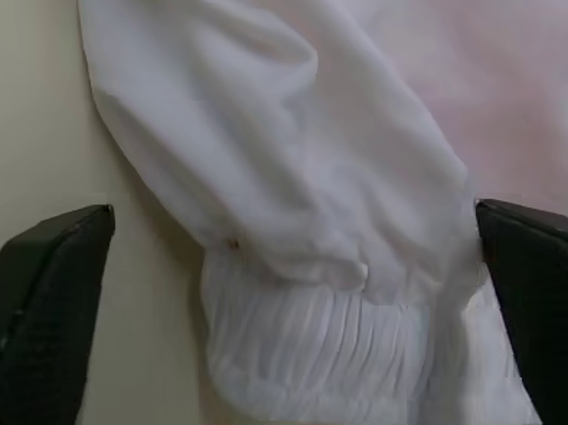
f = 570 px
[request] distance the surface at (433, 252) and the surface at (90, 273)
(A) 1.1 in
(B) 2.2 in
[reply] (B) 2.2 in
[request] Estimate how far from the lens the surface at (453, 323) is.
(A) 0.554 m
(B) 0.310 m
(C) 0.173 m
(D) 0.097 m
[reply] (D) 0.097 m
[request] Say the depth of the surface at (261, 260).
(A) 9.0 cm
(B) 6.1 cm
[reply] (A) 9.0 cm
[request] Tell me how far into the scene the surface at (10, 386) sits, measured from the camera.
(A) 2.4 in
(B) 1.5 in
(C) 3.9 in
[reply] (A) 2.4 in
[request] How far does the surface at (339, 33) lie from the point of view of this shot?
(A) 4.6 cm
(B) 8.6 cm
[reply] (B) 8.6 cm
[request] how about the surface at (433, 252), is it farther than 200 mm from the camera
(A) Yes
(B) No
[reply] (B) No
